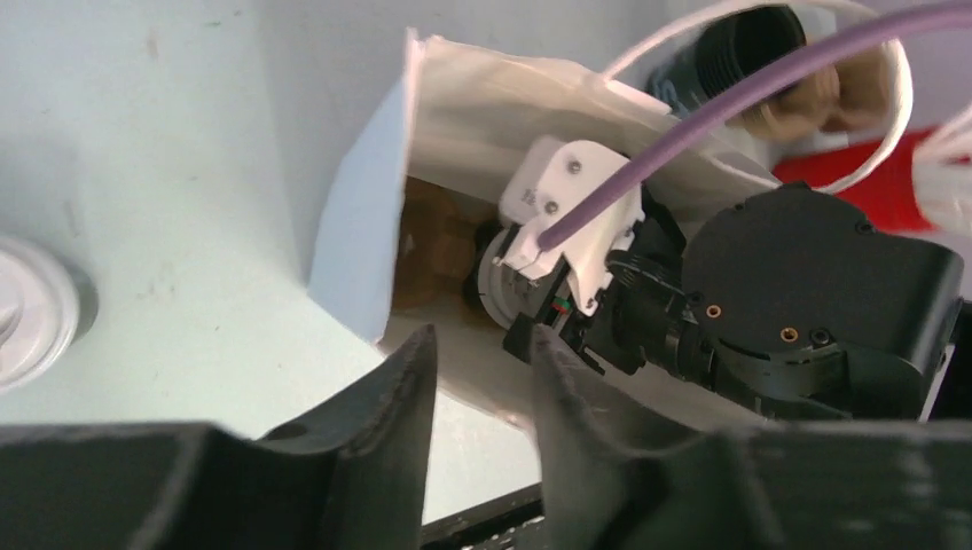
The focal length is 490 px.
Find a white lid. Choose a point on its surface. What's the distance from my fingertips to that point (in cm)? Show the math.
Where the fingertips would meet: pixel (483, 335), depth ≈ 14.9 cm
White lid: pixel (38, 292), depth ≈ 26.5 cm
Ahead = object depth − fingertip depth = 26.5 − 14.9 = 11.6 cm
Right of the fingertips ≈ -24.3 cm
Down from the fingertips ≈ -0.9 cm
Distance = √(ahead² + right² + down²) = √(11.6² + (-24.3)² + (-0.9)²) = 26.9 cm
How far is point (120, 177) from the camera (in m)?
0.36
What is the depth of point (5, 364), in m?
0.26
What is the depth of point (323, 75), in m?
0.41
